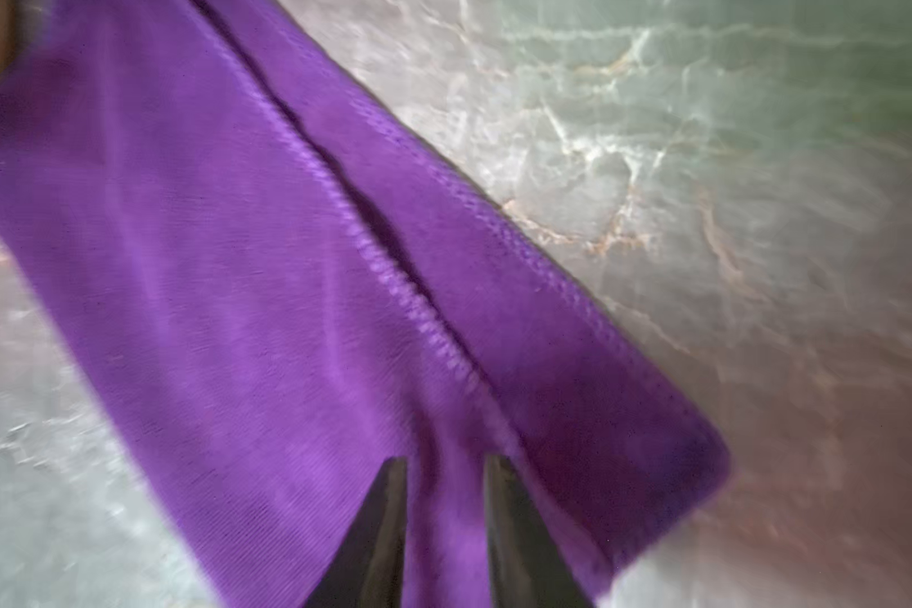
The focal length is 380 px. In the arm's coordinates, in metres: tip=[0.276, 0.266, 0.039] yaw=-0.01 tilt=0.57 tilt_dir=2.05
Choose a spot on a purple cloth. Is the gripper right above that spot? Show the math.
Purple cloth: pixel (310, 316)
Where the gripper would land: (462, 448)
Offset right in the image ~ -0.053 m
Offset up in the image ~ 0.034 m
Image right, in the arm's axes = (cos(yaw), sin(yaw)) = (cos(-0.01), sin(-0.01)) = (1.000, -0.010)
Image up, in the arm's axes = (-sin(yaw), cos(yaw)) = (0.010, 1.000)
Move = offset right * image right + offset up * image up = -0.053 * (1.000, -0.010) + 0.034 * (0.010, 1.000) = (-0.053, 0.035) m
Target = tip + move = (0.276, 0.266) + (-0.053, 0.035) = (0.223, 0.301) m
Length of the move = sqrt((-0.053)**2 + 0.035**2) = 0.064 m
Lined up (within 0.02 m)? 0.064 >= 0.02, so no
